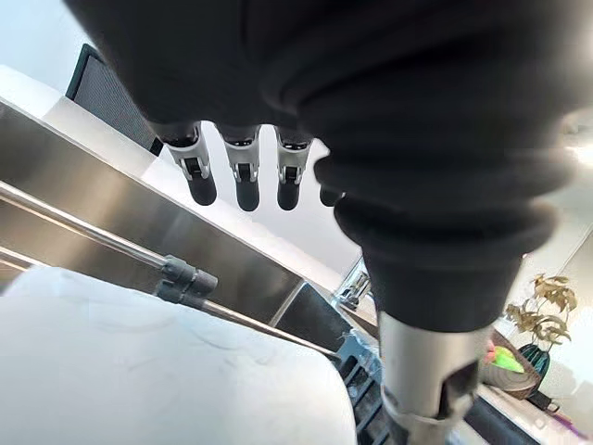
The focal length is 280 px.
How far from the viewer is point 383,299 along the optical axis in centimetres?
6.2

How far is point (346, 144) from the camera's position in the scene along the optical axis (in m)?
0.06

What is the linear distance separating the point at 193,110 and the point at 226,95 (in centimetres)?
1.2

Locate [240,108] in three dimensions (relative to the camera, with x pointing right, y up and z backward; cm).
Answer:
(-1.5, 3.0, -6.8)

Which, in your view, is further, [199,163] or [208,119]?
[199,163]

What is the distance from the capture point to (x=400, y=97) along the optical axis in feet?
0.15

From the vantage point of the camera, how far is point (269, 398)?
74 millimetres

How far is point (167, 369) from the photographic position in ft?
0.22

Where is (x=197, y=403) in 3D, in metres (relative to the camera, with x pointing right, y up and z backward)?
(-0.024, -0.039, -0.064)

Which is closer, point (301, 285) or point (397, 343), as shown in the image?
point (397, 343)

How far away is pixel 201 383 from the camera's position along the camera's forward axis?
0.07 m

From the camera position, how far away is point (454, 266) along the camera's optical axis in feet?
0.18

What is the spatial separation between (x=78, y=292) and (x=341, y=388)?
0.10m

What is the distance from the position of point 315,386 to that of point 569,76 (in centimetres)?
9.2

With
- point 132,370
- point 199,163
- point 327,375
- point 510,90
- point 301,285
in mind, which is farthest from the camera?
point 301,285

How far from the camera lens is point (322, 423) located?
8.0 cm

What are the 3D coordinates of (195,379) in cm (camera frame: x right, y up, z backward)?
(-2.6, -3.6, -6.8)

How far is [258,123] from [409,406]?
0.292 ft

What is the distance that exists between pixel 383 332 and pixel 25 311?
0.09 metres

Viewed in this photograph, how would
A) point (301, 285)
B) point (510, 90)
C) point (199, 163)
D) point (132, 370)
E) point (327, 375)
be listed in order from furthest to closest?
point (301, 285) → point (199, 163) → point (327, 375) → point (132, 370) → point (510, 90)

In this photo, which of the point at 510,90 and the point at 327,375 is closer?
the point at 510,90

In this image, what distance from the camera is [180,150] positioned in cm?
12.9

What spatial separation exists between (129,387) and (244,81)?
0.228 ft
